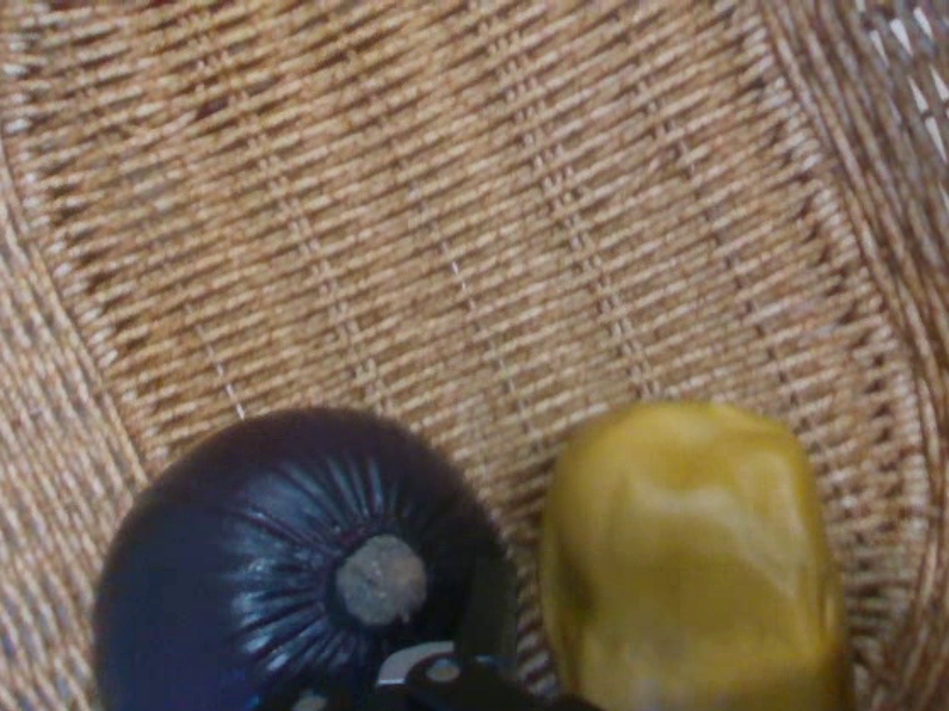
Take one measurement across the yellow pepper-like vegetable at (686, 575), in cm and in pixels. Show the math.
Actual size ≈ 6.0 cm
Opposite edges: (544, 589), (833, 561)
Size in the image = sqrt((833 - 544)^2 + (589 - 561)^2) = 290 px
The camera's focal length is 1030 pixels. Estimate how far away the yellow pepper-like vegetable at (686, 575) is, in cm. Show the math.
Depth = focal length * actual size / size in the image = 1030 * 6.0 / 290 = 21.3 cm
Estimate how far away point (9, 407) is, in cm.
24.2
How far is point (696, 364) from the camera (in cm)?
22.7
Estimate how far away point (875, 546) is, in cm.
22.6
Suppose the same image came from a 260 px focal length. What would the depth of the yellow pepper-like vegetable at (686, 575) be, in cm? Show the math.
Depth = focal length * actual size / size in the image = 260 * 6.0 / 290 = 5.4 cm
